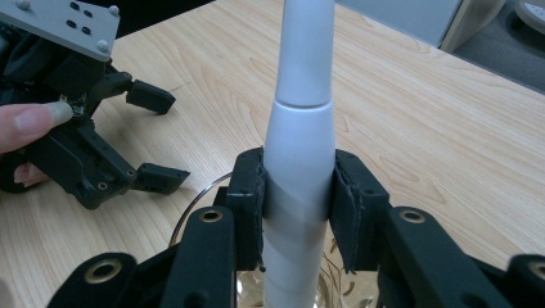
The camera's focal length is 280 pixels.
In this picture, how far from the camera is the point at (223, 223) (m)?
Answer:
0.066 m
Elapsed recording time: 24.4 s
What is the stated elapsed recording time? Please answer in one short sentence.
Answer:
The elapsed recording time is 24.4 s.
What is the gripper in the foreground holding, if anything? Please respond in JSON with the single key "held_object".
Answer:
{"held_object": "smooth white tapered cylindrical object"}
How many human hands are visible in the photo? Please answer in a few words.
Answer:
One hand
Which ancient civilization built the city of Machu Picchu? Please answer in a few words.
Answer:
The Inca civilization
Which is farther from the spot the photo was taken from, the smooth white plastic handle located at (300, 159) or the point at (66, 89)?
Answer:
the point at (66, 89)
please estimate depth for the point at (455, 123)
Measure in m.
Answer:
0.265 m
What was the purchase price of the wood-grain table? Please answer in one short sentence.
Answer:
The price of the table cannot be determined from the photo.
